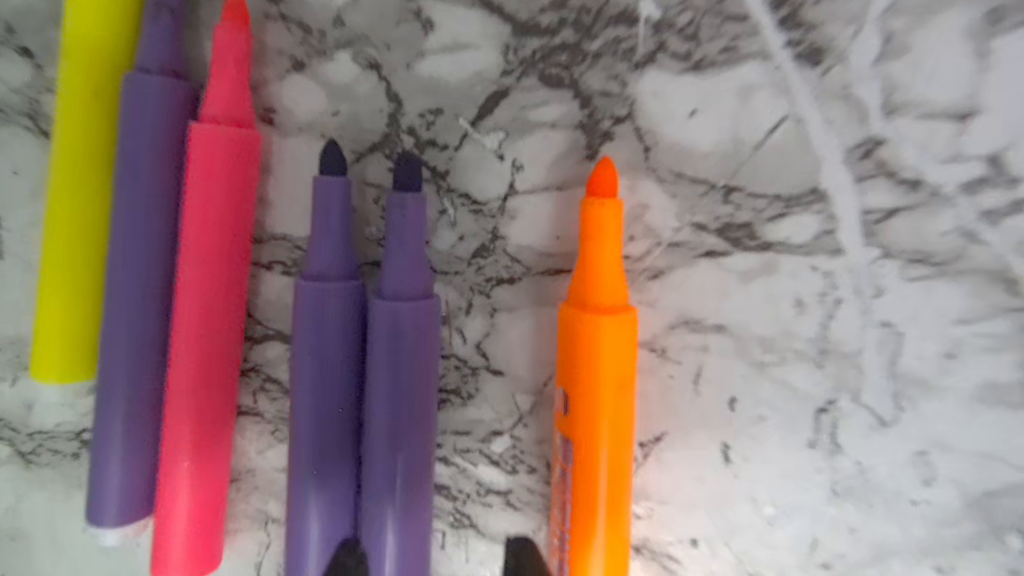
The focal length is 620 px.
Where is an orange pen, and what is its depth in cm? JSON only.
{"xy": [596, 321], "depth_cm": 11.3}
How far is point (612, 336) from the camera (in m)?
0.113
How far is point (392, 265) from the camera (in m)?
0.123
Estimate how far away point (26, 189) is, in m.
0.152
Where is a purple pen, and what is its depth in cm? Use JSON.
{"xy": [404, 306], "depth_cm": 12.1}
